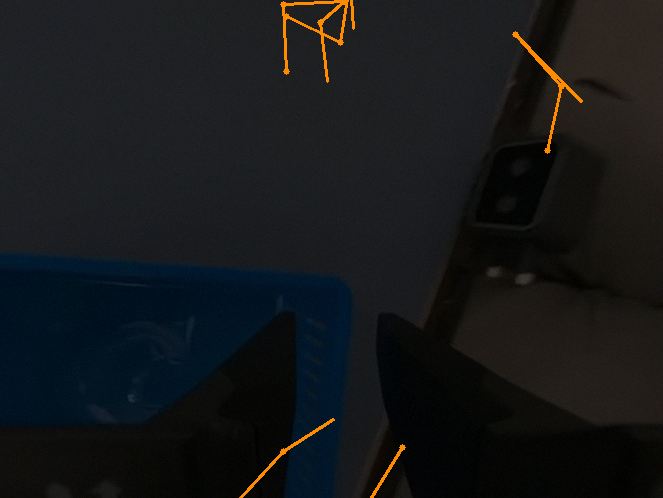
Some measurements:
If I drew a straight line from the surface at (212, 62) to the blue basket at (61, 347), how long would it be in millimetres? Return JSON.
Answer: {"result_mm": 140}
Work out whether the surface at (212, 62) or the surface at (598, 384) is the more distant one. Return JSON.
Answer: {"result": "surface at (598, 384)"}
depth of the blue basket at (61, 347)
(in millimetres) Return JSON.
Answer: {"result_mm": 181}
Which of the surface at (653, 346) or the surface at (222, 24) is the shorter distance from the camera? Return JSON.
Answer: {"result": "surface at (222, 24)"}
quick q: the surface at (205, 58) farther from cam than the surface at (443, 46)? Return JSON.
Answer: {"result": false}
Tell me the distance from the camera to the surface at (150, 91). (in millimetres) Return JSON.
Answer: {"result_mm": 187}
